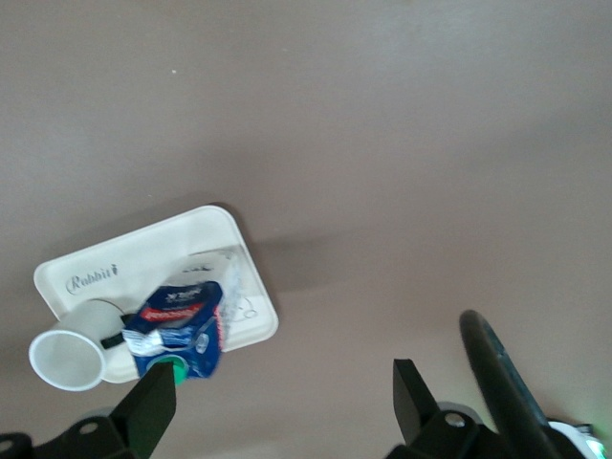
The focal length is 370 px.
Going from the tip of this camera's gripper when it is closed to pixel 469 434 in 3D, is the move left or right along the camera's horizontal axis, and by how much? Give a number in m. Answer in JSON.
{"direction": "right", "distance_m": 0.054}

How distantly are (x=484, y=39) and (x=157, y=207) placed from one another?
0.46 meters

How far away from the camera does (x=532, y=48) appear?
1.412 feet

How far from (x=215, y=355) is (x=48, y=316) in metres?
0.35

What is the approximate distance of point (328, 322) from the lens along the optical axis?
55.9 cm

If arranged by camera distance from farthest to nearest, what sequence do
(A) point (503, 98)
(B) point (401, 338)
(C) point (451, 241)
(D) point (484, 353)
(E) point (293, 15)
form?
(B) point (401, 338)
(C) point (451, 241)
(A) point (503, 98)
(E) point (293, 15)
(D) point (484, 353)

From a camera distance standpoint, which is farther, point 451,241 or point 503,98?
point 451,241

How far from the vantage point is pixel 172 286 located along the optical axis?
409 millimetres

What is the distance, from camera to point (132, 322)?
33.9 centimetres

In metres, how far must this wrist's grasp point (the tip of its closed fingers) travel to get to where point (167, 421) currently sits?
0.05

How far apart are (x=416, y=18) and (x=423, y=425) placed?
1.445 feet

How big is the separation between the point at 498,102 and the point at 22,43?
56.9 centimetres

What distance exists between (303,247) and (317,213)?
53mm

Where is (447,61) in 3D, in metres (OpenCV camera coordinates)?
(0.164, -0.201, 0.435)

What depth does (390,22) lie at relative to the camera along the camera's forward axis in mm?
421

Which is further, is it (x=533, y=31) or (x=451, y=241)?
(x=451, y=241)

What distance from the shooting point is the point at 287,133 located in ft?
1.52

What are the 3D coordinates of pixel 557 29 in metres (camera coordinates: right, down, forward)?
(0.287, -0.233, 0.424)

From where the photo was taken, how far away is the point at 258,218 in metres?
0.50

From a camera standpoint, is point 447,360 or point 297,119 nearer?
point 297,119

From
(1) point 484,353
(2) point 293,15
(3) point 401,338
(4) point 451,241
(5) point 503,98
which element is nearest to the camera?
(1) point 484,353

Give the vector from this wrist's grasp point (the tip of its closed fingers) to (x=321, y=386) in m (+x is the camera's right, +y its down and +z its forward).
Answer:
(0.033, 0.194, 0.437)

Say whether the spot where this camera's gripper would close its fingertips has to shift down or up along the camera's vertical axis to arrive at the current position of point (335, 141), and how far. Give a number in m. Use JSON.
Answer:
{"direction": "up", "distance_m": 0.173}

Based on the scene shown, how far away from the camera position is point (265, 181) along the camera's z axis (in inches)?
19.05

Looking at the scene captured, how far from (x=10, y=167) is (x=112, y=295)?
21.1 centimetres

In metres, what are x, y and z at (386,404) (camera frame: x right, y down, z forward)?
(0.131, 0.290, 0.613)

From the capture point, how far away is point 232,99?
44.9 centimetres
